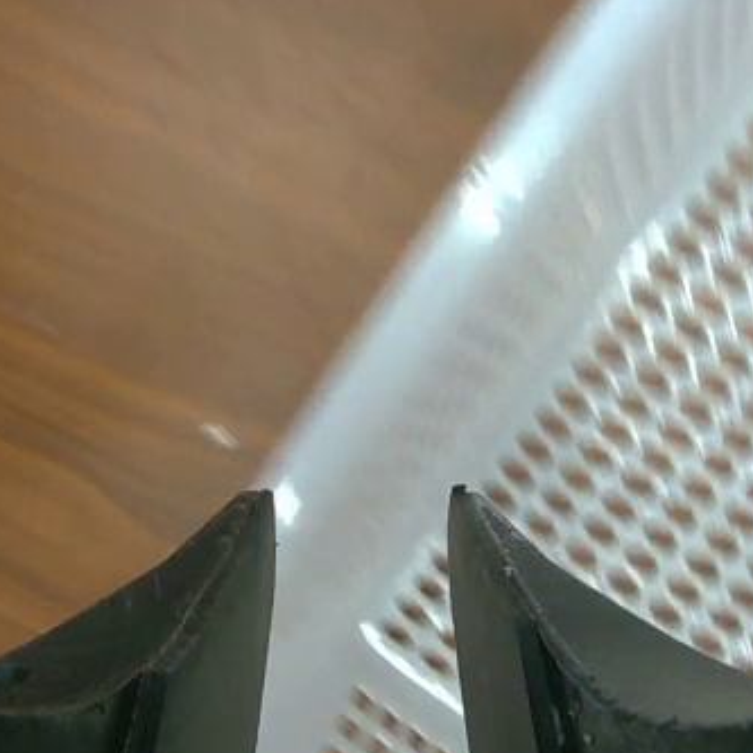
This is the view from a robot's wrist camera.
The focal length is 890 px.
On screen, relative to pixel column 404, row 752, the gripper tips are higher.
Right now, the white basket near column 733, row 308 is 16.9 centimetres from the gripper tips.
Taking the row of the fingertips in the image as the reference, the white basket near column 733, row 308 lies above it.
